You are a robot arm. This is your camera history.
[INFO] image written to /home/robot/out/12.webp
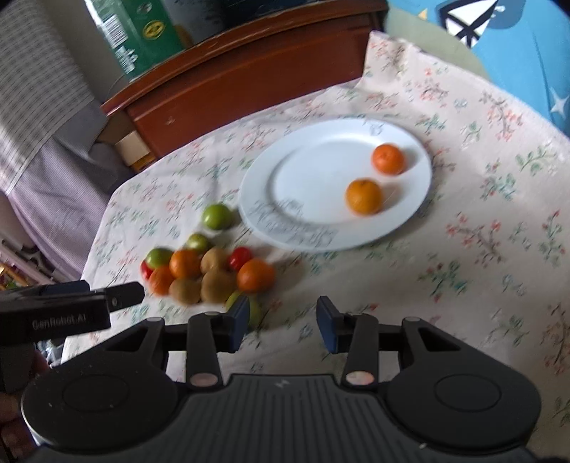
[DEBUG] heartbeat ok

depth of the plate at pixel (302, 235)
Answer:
about 230mm
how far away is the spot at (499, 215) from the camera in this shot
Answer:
about 179mm
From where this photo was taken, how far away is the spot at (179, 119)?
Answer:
about 399mm
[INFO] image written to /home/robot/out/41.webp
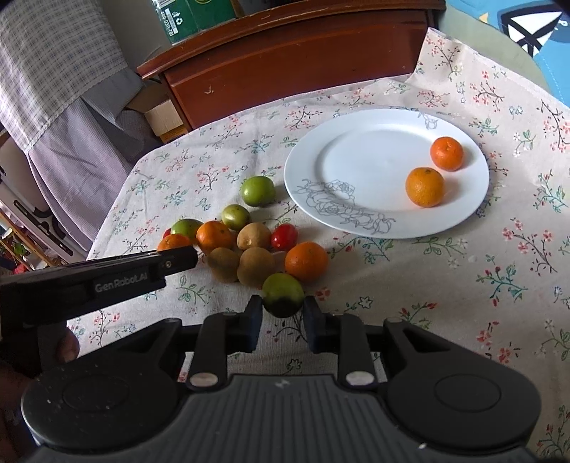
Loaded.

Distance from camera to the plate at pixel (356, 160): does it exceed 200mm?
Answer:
yes
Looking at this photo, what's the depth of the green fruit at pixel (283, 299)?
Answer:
about 139mm
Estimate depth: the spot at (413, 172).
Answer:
about 189mm
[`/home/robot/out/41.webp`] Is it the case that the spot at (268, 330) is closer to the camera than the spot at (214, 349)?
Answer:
no
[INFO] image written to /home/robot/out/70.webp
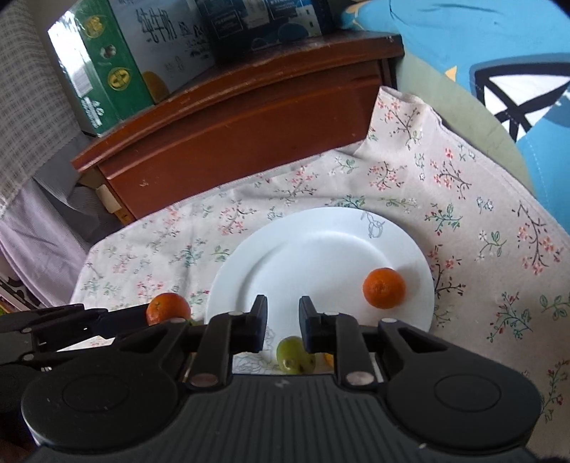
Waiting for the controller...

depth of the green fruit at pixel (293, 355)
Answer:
about 173mm
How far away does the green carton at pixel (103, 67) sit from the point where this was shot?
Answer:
about 221mm
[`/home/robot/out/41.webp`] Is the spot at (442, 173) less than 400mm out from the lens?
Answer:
yes
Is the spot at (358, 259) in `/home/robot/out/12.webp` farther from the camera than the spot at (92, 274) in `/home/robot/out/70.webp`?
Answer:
no
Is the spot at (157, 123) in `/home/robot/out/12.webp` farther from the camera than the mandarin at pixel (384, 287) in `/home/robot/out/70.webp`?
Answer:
yes
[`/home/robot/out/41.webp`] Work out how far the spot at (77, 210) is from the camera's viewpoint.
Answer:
about 532mm
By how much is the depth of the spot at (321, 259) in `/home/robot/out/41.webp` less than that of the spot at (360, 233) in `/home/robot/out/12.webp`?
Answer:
29mm
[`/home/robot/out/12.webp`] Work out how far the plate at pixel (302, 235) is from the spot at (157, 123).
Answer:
about 350mm
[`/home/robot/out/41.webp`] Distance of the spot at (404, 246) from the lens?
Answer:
about 185mm
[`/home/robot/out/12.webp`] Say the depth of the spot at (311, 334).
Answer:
about 185mm
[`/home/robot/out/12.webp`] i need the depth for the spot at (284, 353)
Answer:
about 182mm
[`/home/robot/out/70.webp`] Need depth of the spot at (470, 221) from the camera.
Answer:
about 209mm
